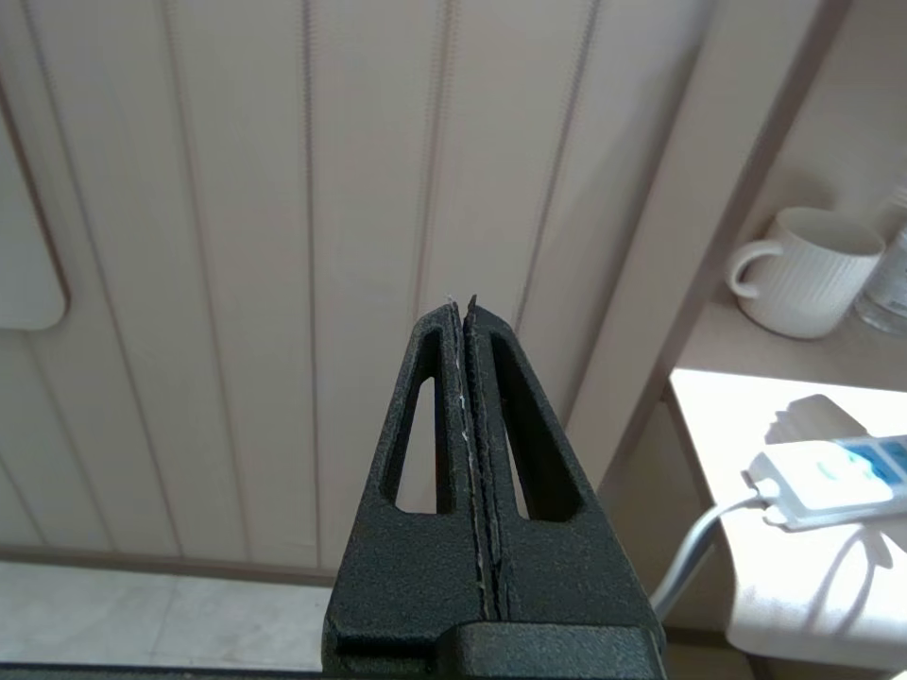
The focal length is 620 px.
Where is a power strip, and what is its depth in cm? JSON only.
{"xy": [847, 480], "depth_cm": 40.2}
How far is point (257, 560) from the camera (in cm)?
105.1
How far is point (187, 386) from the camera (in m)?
0.795
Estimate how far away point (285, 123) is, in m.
0.573
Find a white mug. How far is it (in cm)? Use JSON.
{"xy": [806, 267], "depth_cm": 51.9}
